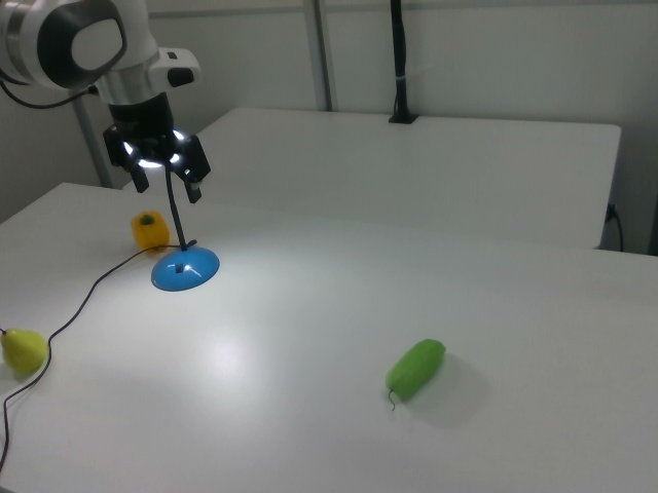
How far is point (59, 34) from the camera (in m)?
0.636
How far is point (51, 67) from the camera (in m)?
0.645
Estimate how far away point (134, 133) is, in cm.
80.5
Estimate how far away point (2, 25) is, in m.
0.648
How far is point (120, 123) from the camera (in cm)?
80.3
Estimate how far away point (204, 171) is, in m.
0.859
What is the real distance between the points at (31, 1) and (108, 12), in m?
0.076
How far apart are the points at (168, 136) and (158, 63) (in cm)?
10.0
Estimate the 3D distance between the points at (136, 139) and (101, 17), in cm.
18.0
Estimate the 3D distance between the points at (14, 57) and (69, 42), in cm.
6.2
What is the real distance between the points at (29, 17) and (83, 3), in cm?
5.8
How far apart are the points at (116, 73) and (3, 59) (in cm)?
12.4
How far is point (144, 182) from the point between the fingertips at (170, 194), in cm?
4.6
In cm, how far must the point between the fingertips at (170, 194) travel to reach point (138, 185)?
4.8
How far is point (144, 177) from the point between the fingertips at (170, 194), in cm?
4.8
